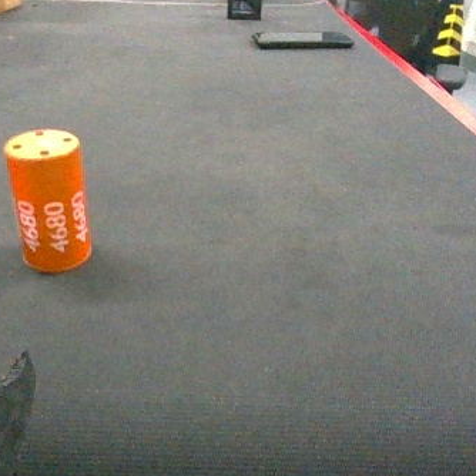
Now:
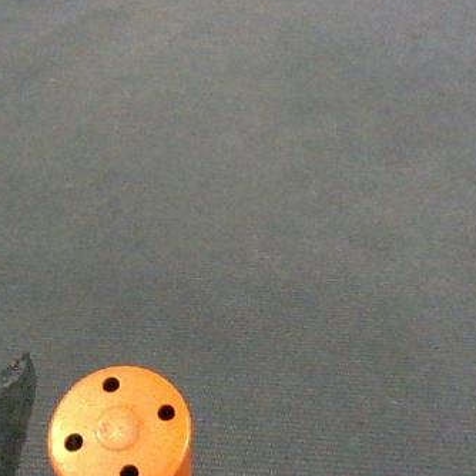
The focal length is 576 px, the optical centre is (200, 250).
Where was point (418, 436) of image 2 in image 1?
[235, 224]
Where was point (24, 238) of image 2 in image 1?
out of view
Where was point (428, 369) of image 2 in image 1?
[249, 203]
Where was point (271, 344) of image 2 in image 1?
[152, 194]
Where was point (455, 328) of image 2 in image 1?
[271, 189]
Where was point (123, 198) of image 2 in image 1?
hidden
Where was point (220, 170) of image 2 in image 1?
[133, 133]
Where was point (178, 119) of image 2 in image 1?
[109, 114]
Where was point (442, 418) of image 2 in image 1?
[252, 218]
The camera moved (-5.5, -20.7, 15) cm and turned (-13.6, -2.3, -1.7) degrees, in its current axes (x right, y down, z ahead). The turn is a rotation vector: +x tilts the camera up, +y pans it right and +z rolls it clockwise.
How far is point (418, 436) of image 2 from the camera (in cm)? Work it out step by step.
Same point in image 1: (235, 224)
Lens distortion: small
Corrected for the turn = (235, 224) rotated by (13.6, 2.3, 1.7) degrees = (263, 84)
Shift in y = 84 - 436 = -352 px
Pixels from centre = 84 - 250 = -166 px
Depth = (focal length * move down - pixels from centre * move ahead) / shift = (576 * (-20.7) - (-166) * 15) / (-352) = (-11923.2 - (-2490)) / (-352) = -9433.2 / (-352) = 26.8 cm
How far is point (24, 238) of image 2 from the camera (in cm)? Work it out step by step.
Same point in image 1: out of view, so can't triangulate
Estimated depth ≈ 35.6 cm
